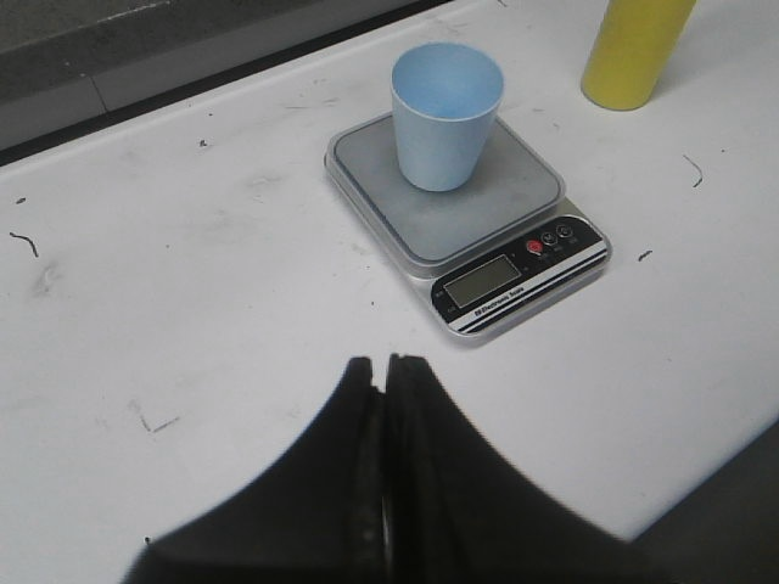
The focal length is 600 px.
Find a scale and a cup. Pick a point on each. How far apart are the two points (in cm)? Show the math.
Scale: pixel (491, 250), depth ≈ 43.2 cm
Cup: pixel (447, 84), depth ≈ 42.3 cm
Offset across the image ≈ 12.1 cm
Depth offset = 43.2 - 42.3 = 0.9 cm
Total distance = sqrt(offset across the image^2 + depth offset^2) = sqrt(12.1^2 + 0.9^2) = 12.1 cm
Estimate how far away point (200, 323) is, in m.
0.418
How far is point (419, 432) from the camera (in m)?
0.084
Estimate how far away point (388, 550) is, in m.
0.084
